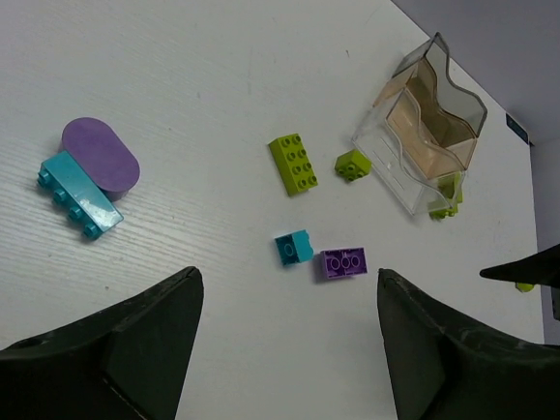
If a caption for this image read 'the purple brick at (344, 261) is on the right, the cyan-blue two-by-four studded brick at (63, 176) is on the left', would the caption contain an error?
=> no
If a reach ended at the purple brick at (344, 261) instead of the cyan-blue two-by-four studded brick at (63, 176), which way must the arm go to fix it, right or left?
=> left
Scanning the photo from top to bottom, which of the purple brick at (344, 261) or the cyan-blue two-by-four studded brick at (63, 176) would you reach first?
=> the cyan-blue two-by-four studded brick
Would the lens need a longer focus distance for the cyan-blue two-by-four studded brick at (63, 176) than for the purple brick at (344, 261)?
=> no
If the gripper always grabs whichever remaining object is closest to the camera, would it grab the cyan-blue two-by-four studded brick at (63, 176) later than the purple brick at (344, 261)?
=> no
